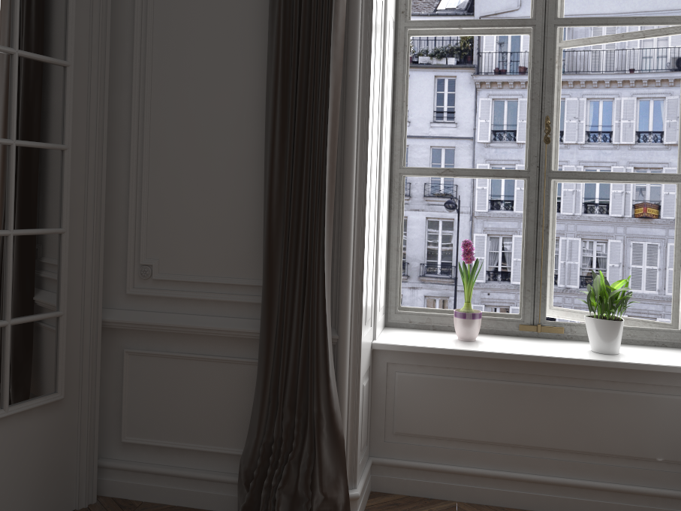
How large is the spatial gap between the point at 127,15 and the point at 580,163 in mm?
4315

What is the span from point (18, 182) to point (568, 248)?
4.76m

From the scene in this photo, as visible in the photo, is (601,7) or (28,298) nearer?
(28,298)

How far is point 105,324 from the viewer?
9.53 ft

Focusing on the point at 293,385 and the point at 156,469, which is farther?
the point at 156,469

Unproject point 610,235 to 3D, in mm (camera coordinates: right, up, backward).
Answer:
(2370, 177, -5852)

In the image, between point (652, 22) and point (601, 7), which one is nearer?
point (652, 22)

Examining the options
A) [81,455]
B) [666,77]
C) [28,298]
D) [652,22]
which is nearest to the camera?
[28,298]

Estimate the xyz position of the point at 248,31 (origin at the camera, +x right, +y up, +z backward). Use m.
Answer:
(-0.39, 0.94, -2.73)

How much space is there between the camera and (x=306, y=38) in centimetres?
261

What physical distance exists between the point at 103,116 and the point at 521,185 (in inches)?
165

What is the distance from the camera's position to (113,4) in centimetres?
284

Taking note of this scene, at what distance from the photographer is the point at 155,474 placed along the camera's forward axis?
9.65 ft

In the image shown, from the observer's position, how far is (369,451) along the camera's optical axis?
10.3ft

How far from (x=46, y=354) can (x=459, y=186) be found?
422 centimetres

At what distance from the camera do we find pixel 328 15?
2584mm

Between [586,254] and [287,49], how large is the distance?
13.6 ft

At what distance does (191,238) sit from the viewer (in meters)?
2.85

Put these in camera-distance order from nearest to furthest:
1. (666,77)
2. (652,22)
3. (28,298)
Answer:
(28,298)
(652,22)
(666,77)

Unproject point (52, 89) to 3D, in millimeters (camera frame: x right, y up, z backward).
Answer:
(-1128, 648, -2555)

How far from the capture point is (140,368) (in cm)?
294

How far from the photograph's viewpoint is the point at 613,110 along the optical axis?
576 cm

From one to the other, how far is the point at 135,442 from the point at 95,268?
78 centimetres
